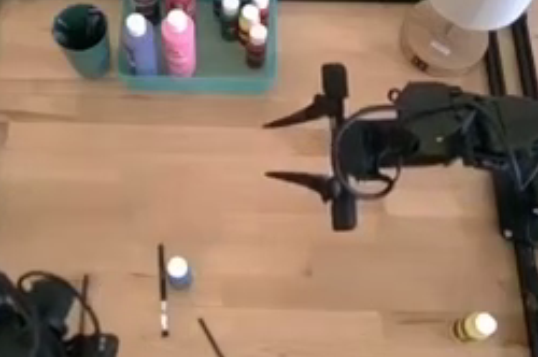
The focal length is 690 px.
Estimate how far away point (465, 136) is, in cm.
71.4
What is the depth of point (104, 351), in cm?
79.2
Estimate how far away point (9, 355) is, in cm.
69.1
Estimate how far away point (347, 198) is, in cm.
75.5
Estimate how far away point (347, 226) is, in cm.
75.2
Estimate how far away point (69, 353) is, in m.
0.81
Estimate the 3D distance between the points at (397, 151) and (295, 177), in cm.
11.7
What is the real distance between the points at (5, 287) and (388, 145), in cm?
43.0
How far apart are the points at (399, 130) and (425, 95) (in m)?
0.08
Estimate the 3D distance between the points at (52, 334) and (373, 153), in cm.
42.6
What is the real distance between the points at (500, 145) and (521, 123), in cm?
3.2
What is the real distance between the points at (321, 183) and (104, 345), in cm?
31.5
